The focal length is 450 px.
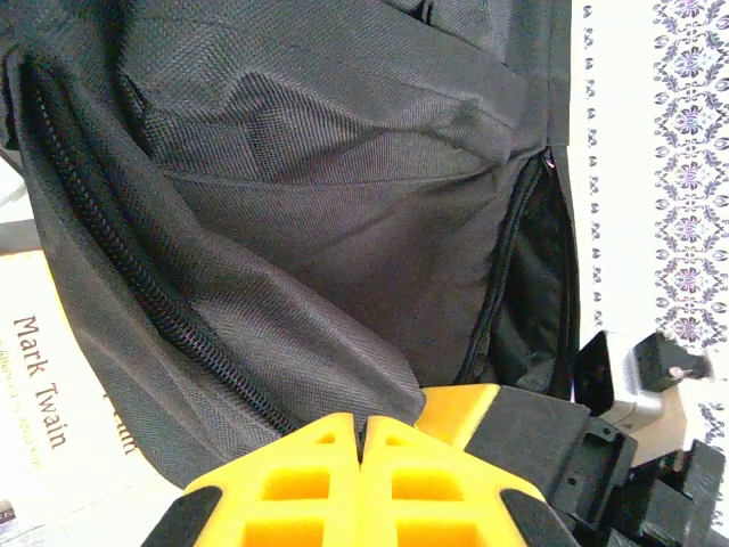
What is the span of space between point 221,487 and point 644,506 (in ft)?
0.464

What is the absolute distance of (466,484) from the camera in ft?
0.216

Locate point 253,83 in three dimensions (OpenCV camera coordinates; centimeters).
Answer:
(-3.0, -5.6, 12.9)

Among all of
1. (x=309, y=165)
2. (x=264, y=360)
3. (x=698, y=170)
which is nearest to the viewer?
(x=264, y=360)

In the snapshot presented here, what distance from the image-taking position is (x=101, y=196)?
0.375ft

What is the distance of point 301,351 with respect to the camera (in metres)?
0.142

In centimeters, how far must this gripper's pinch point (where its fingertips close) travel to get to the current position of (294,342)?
5.4

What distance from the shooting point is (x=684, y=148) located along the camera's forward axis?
1.620 ft

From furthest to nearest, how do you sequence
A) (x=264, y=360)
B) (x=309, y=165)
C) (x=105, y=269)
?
(x=309, y=165) → (x=264, y=360) → (x=105, y=269)

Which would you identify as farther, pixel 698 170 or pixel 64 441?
pixel 698 170

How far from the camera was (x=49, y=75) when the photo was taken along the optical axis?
4.24 inches

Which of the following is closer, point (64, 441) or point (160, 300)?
point (160, 300)

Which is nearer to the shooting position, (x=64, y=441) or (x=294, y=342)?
(x=294, y=342)

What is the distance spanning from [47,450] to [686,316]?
62.2 centimetres

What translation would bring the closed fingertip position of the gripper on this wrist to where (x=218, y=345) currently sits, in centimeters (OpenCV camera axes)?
(-4.0, -1.5, 3.3)

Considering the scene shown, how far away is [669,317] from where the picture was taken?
21.25 inches

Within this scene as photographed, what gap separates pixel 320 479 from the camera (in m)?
0.072

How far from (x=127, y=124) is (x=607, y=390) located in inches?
8.72

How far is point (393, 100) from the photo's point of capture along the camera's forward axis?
0.544 feet

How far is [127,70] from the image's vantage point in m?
0.116

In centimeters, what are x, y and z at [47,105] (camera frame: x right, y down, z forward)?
(-7.5, -4.2, 10.7)

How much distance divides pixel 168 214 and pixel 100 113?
3.0 centimetres

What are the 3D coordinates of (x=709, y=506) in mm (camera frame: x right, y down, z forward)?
(112, 73, 141)

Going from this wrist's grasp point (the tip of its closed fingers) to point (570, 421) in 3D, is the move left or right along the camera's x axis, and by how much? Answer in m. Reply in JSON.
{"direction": "right", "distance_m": 0.081}

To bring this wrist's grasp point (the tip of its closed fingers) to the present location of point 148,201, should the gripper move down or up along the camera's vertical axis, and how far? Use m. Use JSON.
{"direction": "up", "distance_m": 0.055}

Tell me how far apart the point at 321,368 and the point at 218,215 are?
0.203 feet

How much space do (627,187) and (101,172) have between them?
59.1 centimetres
